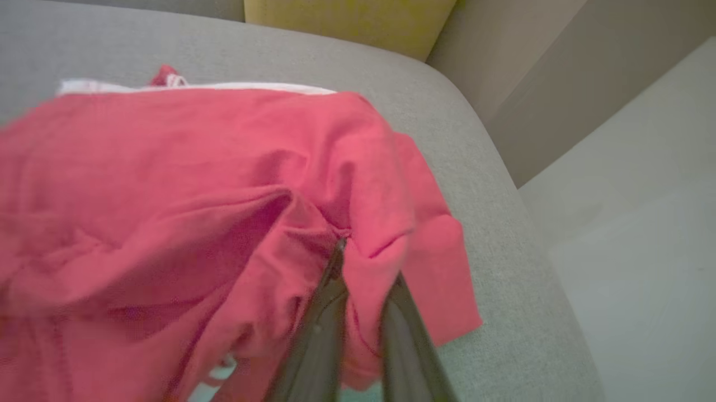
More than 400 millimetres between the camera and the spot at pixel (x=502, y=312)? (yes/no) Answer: no
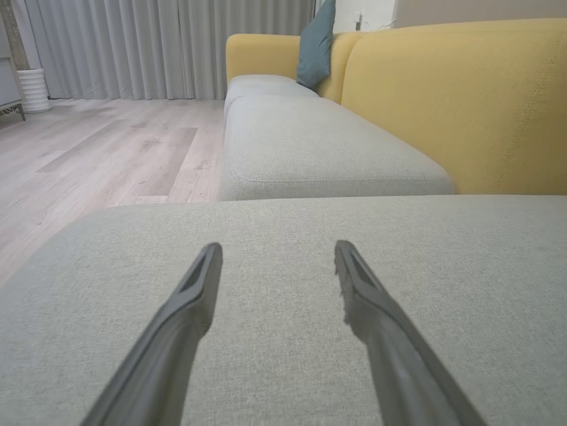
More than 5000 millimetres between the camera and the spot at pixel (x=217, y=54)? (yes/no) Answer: no
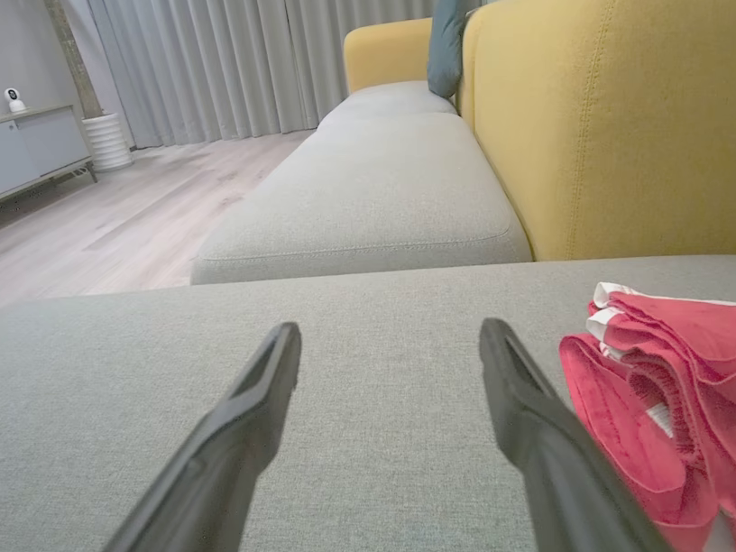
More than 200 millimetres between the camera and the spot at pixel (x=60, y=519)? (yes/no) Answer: yes
